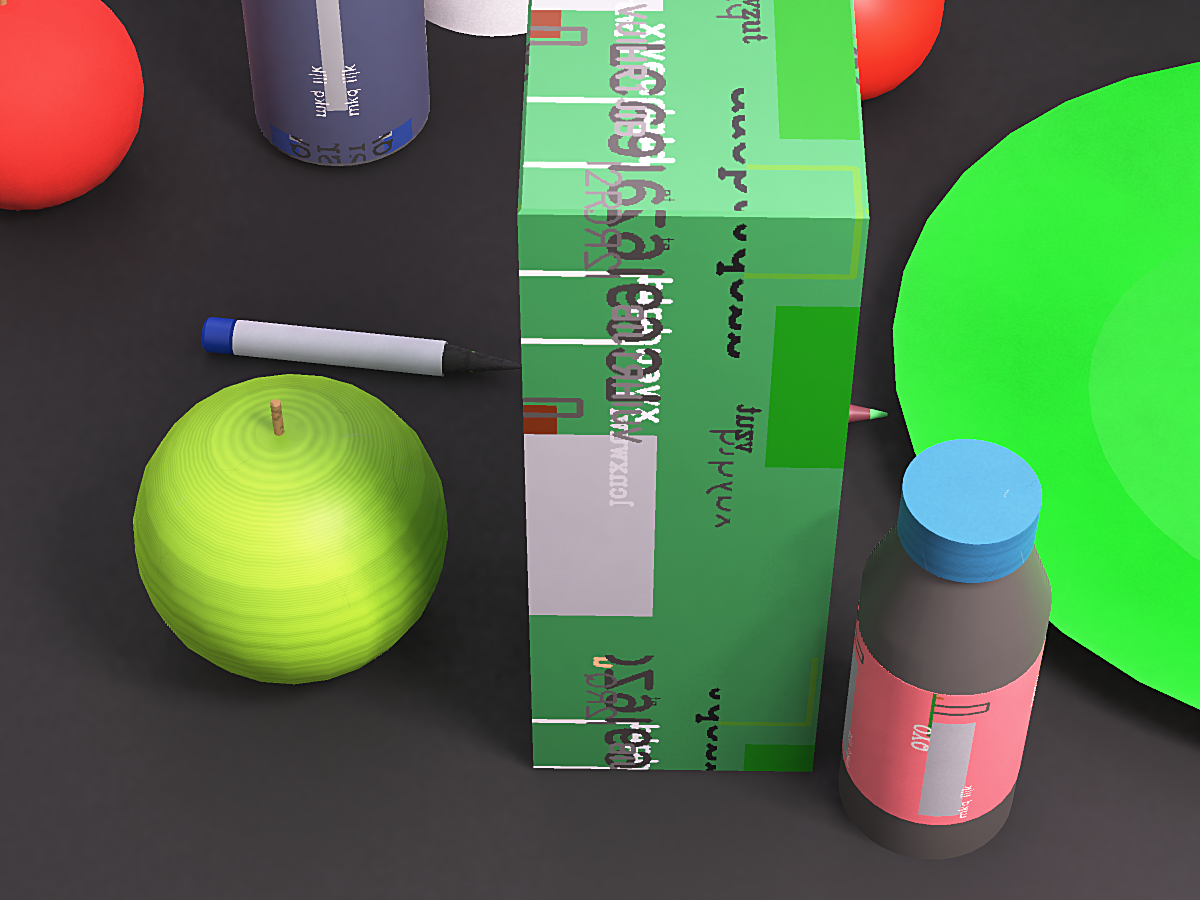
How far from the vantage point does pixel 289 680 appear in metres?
0.666

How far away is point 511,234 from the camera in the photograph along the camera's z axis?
799mm

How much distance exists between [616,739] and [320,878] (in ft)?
0.258

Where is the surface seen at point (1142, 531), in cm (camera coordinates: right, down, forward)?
(14.3, 2.1, 71.6)

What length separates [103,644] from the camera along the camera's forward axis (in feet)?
2.289

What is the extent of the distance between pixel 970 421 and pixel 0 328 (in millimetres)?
274

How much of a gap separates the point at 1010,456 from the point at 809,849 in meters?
0.121

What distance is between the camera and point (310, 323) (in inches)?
30.48

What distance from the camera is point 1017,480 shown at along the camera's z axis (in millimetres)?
588

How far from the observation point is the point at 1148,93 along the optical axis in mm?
812

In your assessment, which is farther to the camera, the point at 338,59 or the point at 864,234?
the point at 338,59

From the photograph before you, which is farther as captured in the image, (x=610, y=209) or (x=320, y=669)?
(x=320, y=669)

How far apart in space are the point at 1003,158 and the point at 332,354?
203 millimetres

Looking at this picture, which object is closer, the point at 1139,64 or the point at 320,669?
the point at 320,669

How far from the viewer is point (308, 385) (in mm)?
666

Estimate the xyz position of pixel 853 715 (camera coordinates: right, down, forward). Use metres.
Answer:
(0.059, 0.062, 0.637)

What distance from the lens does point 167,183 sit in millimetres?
813
